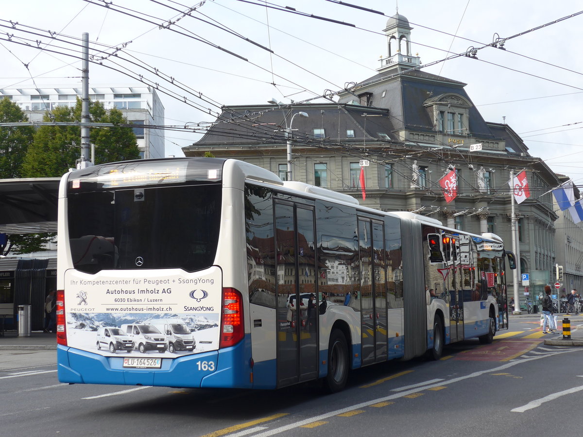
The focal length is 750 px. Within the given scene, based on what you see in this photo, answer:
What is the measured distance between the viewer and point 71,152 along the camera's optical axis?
41594mm

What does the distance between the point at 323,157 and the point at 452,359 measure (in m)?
45.0

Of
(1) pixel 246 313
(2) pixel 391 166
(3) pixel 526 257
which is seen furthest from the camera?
(3) pixel 526 257

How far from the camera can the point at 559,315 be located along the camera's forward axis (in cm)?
5119

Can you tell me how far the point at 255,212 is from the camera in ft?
29.2

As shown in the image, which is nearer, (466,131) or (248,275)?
(248,275)

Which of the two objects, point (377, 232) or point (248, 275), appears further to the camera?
point (377, 232)

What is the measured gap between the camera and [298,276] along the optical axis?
979cm

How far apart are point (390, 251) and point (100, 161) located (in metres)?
32.0

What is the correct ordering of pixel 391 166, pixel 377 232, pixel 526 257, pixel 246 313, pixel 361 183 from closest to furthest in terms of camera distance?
pixel 246 313 → pixel 377 232 → pixel 361 183 → pixel 391 166 → pixel 526 257

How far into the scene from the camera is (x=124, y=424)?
8492 millimetres

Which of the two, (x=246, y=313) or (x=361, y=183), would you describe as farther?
(x=361, y=183)

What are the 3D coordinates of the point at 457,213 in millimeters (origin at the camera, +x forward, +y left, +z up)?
(62531, -13761, 423)

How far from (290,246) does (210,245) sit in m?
1.41

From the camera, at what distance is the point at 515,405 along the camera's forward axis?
379 inches

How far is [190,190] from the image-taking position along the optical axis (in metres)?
8.78

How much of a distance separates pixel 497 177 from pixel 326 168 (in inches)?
670

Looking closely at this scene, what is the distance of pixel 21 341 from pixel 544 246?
65.1 metres

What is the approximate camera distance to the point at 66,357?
905 centimetres

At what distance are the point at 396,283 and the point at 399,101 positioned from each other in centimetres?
5247

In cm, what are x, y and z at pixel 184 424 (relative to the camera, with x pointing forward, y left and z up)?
(841, 120, -230)

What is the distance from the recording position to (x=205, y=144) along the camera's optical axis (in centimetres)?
5925

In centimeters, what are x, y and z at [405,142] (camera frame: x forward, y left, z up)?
(6166, -936, 622)
